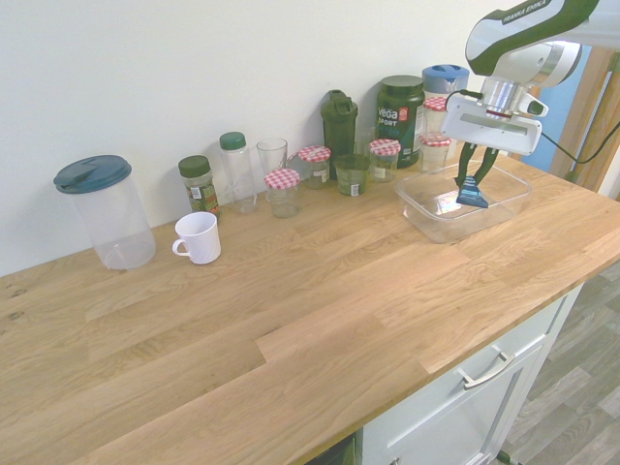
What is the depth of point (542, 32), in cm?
50.1
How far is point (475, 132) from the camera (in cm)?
77.6
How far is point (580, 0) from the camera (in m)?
0.449
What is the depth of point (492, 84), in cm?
72.8
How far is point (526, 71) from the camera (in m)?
0.624
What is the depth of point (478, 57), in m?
0.623
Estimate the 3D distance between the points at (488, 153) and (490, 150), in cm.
0.7
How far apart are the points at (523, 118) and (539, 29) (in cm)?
27.2
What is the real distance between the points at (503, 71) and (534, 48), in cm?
5.0
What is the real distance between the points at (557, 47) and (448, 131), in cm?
22.7
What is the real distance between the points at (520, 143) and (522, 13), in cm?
30.3
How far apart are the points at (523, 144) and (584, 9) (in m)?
0.358
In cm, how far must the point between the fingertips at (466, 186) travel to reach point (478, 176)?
3.3
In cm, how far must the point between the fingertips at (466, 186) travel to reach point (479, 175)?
3.6
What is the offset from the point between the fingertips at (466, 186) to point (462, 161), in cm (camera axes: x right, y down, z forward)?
-1.8, -5.2, -2.3
